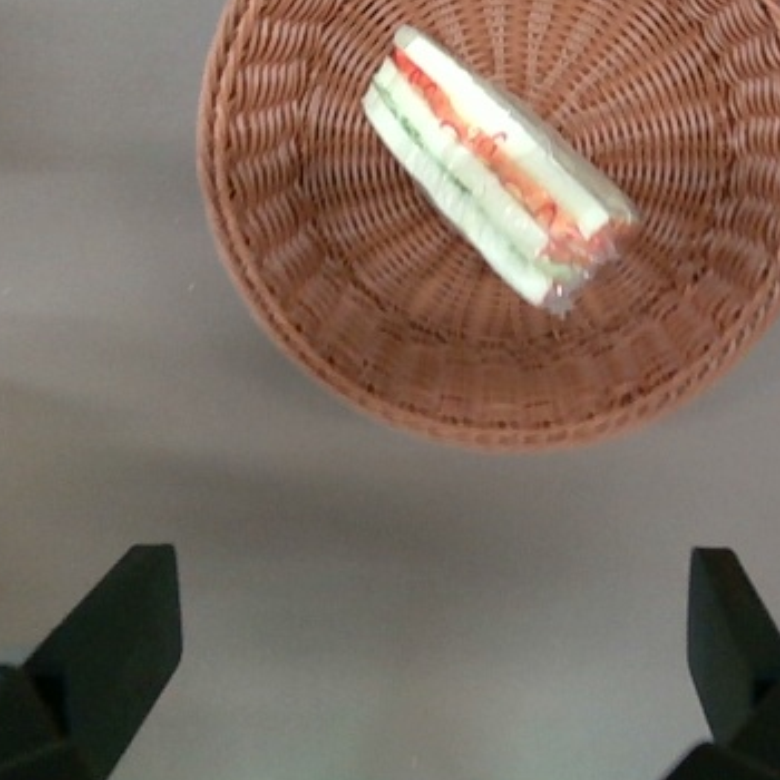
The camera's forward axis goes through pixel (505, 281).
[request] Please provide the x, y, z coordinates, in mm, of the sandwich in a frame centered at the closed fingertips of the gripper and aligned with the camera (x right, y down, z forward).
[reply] (7, -99, 193)
